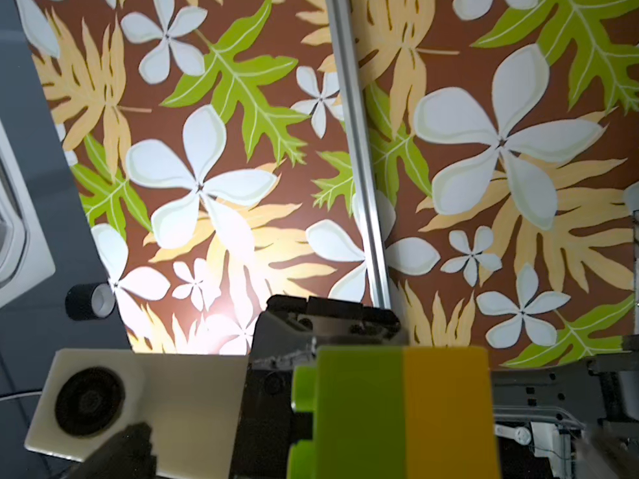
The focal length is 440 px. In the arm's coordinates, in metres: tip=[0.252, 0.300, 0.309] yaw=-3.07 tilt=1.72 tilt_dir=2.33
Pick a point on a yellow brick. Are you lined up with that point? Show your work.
Yellow brick: pixel (451, 435)
Where the gripper would land, going straight down: (360, 452)
Offset right in the image: about 0.001 m
Offset up in the image: about -0.004 m
Image right, in the arm's axes = (cos(yaw), sin(yaw)) = (cos(-3.07), sin(-3.07)) = (-0.997, -0.072)
Image up, in the arm's axes = (-sin(yaw), cos(yaw)) = (0.072, -0.997)
Move = offset right * image right + offset up * image up = 0.001 * (-0.997, -0.072) + (-0.004) * (0.072, -0.997) = (-0.001, 0.004) m
New position = tip + move = (0.252, 0.300) + (-0.001, 0.004) = (0.251, 0.304) m
Length of the move = sqrt((-0.001)^2 + 0.004^2) = 0.004 m
Lined up (within 0.02 m)? 0.004 < 0.02, so yes
